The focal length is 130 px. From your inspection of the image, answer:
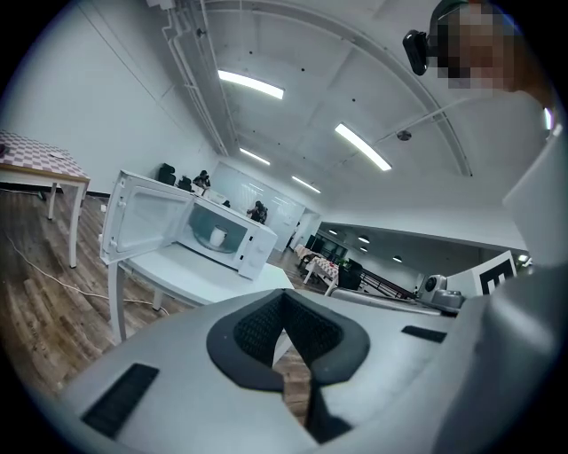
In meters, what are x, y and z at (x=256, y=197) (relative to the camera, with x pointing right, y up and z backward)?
(-1.131, 1.167, -5.460)

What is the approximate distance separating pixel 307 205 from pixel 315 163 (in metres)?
1.784

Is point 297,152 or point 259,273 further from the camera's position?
point 297,152

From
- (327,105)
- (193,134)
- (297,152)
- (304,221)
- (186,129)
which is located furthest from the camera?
(304,221)

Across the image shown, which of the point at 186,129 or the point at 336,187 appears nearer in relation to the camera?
the point at 186,129

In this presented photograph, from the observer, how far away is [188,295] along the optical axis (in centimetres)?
32.9

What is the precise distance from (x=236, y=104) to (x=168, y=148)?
237.4 cm

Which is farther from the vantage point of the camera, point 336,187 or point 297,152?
point 336,187

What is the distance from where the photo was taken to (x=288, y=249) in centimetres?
563.3

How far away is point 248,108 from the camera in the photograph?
3209mm

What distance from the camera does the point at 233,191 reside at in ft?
17.488

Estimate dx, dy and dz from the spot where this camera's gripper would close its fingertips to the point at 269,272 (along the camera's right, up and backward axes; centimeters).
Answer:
(-9.6, -24.8, -70.9)

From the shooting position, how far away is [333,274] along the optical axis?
2463mm

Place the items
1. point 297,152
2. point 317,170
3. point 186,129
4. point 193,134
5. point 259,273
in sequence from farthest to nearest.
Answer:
1. point 317,170
2. point 297,152
3. point 193,134
4. point 186,129
5. point 259,273

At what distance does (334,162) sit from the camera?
4.111 meters

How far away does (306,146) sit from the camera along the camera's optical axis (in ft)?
13.098

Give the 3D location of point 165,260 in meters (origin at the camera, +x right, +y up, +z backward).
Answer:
(-0.420, -0.126, -0.381)

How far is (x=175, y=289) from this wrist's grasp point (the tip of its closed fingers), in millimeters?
414

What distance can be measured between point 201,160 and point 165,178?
2.332m

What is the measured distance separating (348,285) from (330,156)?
379.4 centimetres

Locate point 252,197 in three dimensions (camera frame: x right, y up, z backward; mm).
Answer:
(-1277, 1165, -5437)

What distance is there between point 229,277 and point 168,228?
1.057 ft

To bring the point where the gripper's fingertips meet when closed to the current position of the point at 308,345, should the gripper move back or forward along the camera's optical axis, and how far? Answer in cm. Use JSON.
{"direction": "back", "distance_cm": 3.8}

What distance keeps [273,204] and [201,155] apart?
3.354 meters

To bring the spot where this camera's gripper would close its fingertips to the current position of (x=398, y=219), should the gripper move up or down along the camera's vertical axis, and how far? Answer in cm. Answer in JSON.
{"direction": "up", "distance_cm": 19.3}

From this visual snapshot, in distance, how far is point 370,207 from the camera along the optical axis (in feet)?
11.925

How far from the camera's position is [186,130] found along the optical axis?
279.8 cm
